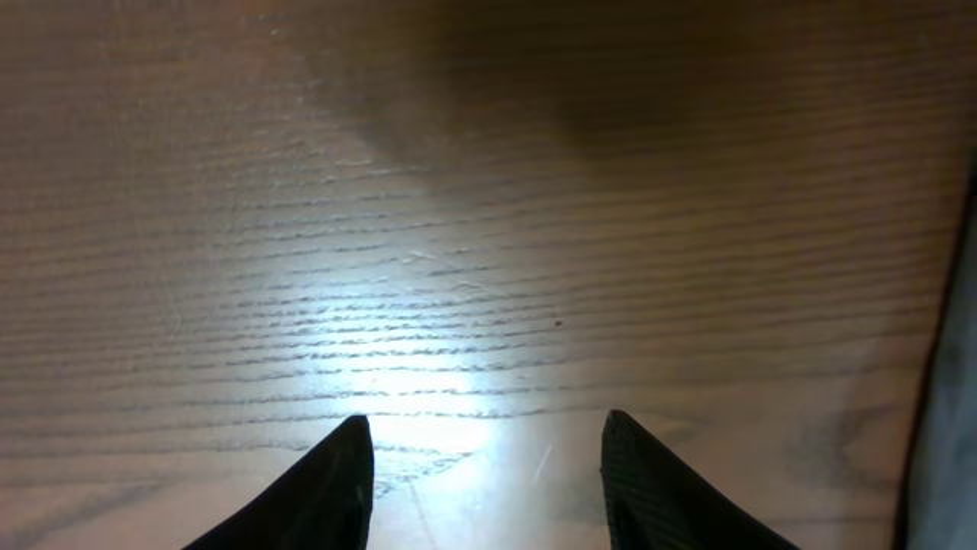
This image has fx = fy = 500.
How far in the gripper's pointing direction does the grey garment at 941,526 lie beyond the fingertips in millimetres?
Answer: About 62mm.
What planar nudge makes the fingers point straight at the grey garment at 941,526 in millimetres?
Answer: Right: 176mm, down: 97mm.
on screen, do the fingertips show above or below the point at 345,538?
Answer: Above.
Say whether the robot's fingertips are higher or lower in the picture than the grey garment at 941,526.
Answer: Higher.
